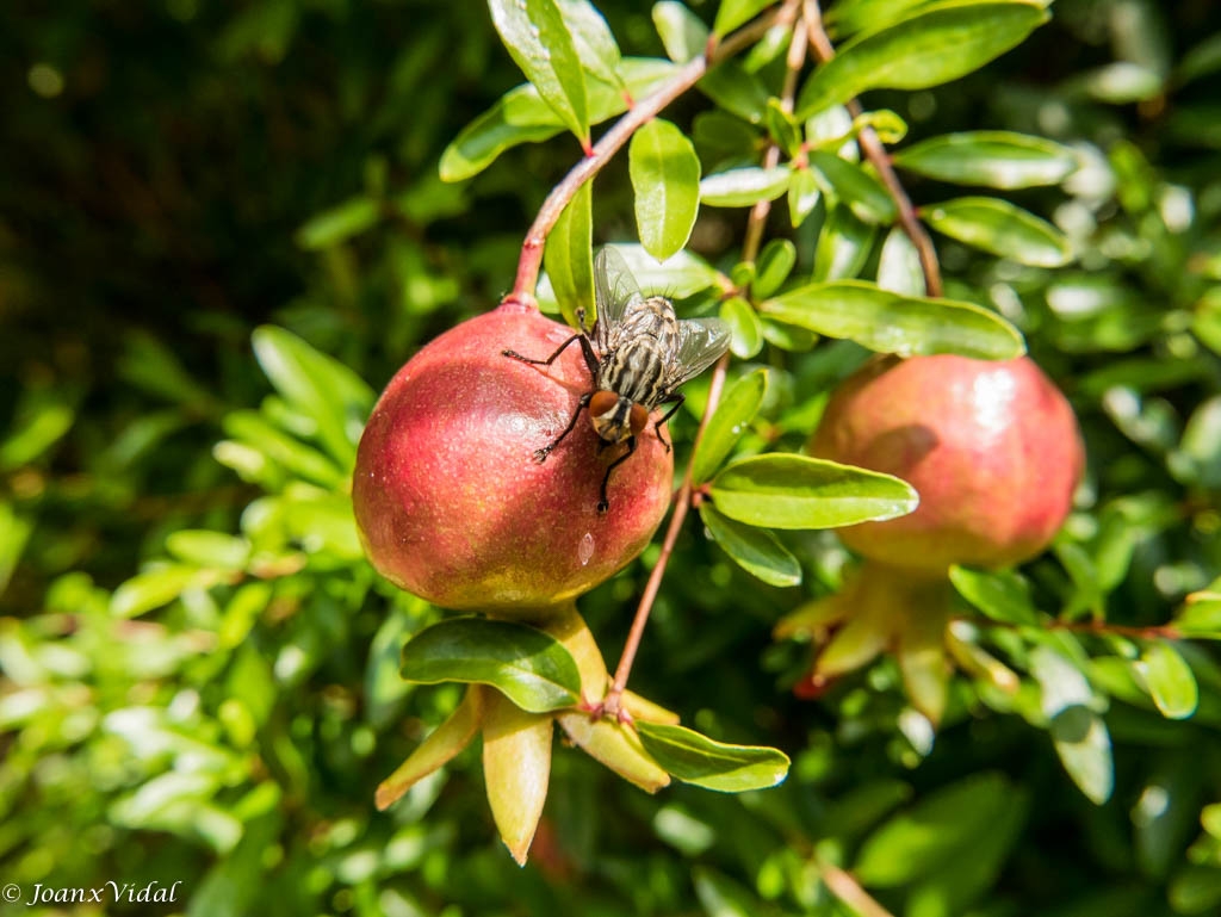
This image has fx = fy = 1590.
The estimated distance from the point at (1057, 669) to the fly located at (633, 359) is six centimetres.
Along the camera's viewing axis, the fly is twelve centimetres out.
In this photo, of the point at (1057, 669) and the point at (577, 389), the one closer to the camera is the point at (577, 389).
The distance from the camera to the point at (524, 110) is fifteen centimetres.
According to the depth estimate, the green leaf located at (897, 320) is fourteen centimetres from the camera.
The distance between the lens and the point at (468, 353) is twelve centimetres.
